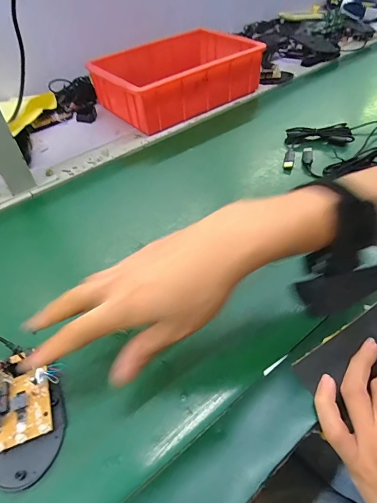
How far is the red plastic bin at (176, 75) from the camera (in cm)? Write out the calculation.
Opposite edges: (97, 99), (265, 47)
Actual size ≈ 34.2 cm
Size in the image = √((265 − 97)² + (99 − 47)²) = 176 px
Focal length ≈ 340 px
Depth = focal length × actual size / size in the image = 340 × 34.2 / 176 = 66.1 cm
